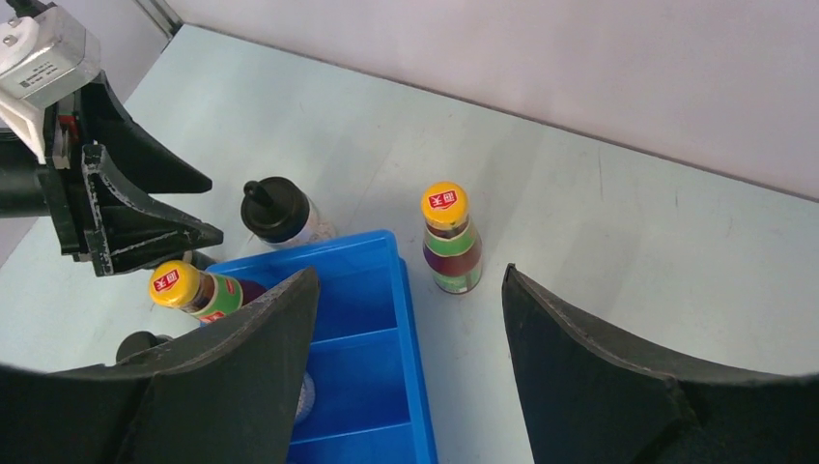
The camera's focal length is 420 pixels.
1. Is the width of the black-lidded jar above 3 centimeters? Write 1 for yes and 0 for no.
1
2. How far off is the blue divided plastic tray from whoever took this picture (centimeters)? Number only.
42.0
